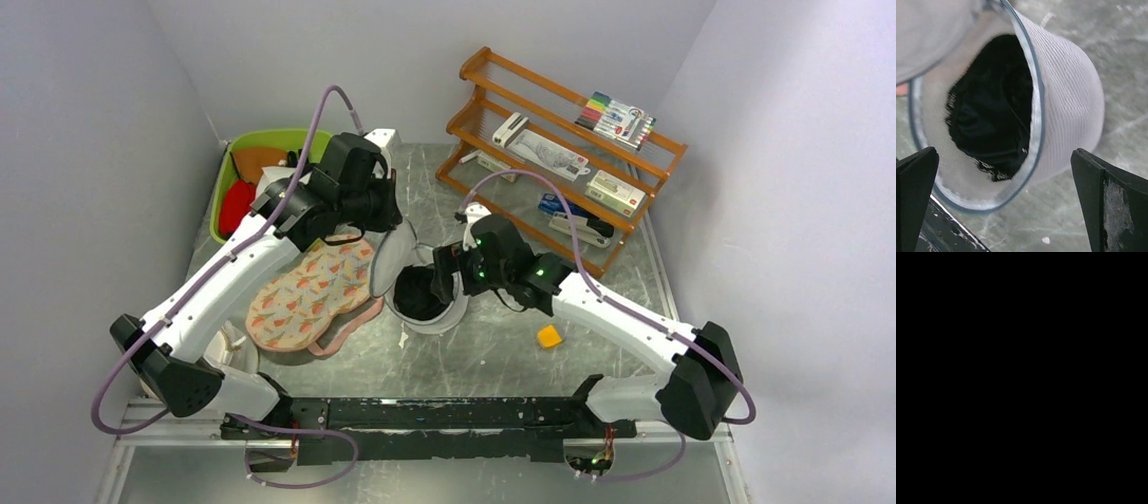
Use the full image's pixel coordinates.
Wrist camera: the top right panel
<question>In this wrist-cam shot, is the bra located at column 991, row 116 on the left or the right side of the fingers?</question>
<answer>Left, I think.</answer>
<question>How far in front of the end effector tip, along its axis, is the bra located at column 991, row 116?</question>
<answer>7.8 centimeters or so.</answer>
